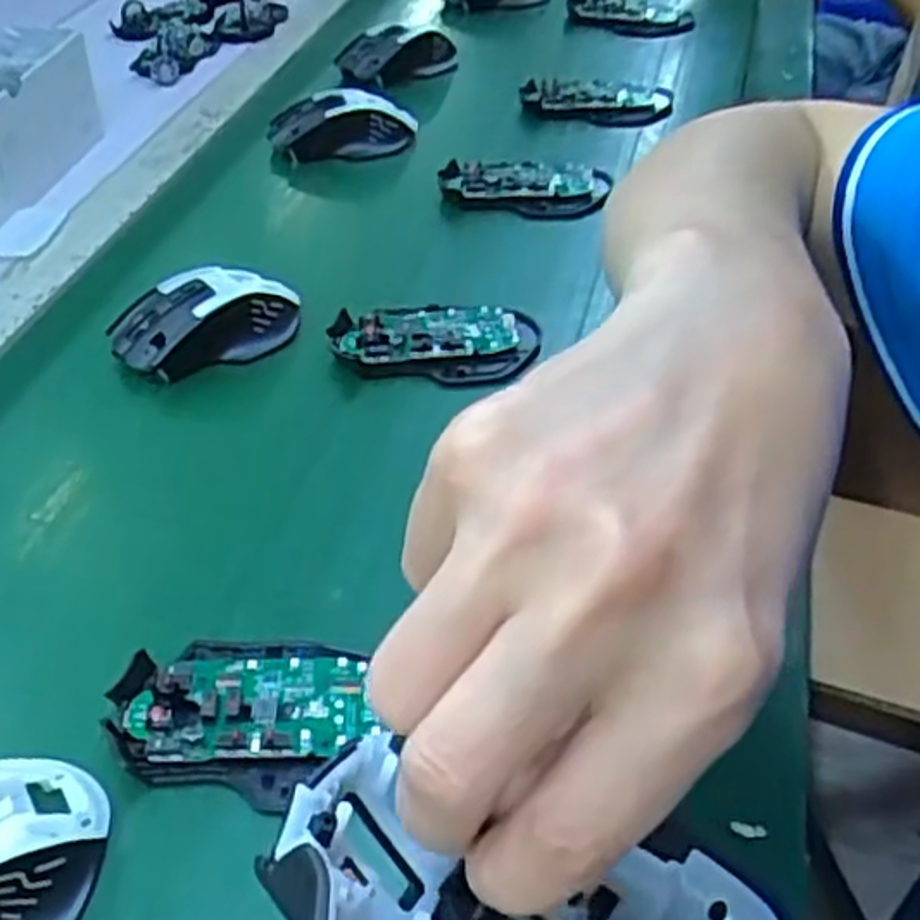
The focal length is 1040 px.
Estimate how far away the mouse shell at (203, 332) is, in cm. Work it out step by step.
Opposite edges: (110, 345), (299, 297)
Actual size: about 11.5 cm
Size in the image = sqrt((299 - 110)^2 + (345 - 297)^2) = 195 px
Distance from the camera = focal length * actual size / size in the image = 1040 * 11.5 / 195 = 61.3 cm
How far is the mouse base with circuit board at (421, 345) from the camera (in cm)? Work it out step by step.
Opposite edges: (327, 338), (541, 344)
Actual size: about 12.1 cm
Size in the image = sqrt((541 - 327)^2 + (344 - 338)^2) = 214 px
Distance from the camera = focal length * actual size / size in the image = 1040 * 12.1 / 214 = 58.8 cm
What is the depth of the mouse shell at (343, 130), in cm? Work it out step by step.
Opposite edges: (268, 130), (418, 123)
Actual size: about 11.7 cm
Size in the image = sqrt((418 - 268)^2 + (130 - 123)^2) = 150 px
Distance from the camera = focal length * actual size / size in the image = 1040 * 11.7 / 150 = 81.1 cm
